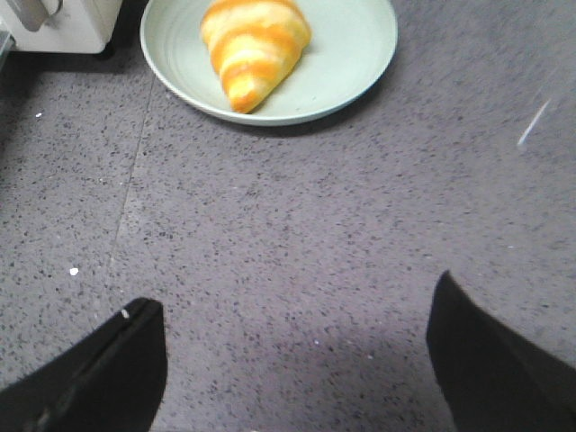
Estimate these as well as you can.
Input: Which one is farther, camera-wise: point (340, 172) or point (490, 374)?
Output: Point (340, 172).
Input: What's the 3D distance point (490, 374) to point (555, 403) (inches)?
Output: 0.7 inches.
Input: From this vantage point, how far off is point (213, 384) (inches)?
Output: 9.6 inches.
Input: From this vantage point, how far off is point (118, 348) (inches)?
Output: 3.5 inches.
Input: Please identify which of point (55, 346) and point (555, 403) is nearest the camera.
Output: Point (555, 403).
